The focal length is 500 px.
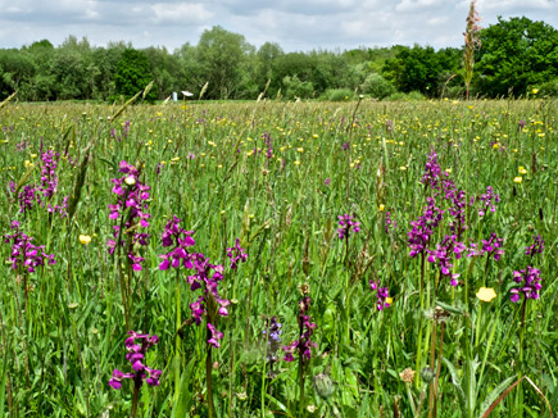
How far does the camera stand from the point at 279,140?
6.07 m

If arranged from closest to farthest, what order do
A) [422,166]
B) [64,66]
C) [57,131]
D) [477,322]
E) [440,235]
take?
[477,322], [440,235], [422,166], [57,131], [64,66]

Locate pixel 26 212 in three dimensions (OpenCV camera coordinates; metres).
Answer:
(-1.59, 0.02, 3.05)

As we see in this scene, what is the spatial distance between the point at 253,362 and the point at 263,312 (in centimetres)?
53

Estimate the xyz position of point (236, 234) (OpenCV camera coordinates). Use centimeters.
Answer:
(-24, 14, 286)

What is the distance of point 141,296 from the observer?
1.86 m

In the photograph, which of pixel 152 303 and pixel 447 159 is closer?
pixel 152 303

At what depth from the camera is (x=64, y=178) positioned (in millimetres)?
3334

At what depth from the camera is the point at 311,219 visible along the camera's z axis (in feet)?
10.5

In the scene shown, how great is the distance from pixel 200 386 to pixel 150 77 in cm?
7668

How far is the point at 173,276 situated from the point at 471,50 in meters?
3.70

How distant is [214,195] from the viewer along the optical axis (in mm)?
3398

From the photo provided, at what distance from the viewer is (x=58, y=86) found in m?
72.3

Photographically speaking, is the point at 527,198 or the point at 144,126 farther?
the point at 144,126

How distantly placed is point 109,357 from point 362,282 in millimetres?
1273

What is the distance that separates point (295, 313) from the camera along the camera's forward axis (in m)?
2.18

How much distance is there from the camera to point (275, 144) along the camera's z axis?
18.7ft

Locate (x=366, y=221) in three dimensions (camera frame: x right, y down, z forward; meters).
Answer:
(0.48, 0.06, 2.88)

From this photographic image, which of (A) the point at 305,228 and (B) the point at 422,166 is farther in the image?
(B) the point at 422,166

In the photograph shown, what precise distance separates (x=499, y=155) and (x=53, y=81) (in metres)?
77.8

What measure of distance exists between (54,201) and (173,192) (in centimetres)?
73

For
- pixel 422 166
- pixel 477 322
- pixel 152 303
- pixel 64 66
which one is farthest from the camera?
pixel 64 66

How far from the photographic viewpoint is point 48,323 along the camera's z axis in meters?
2.01
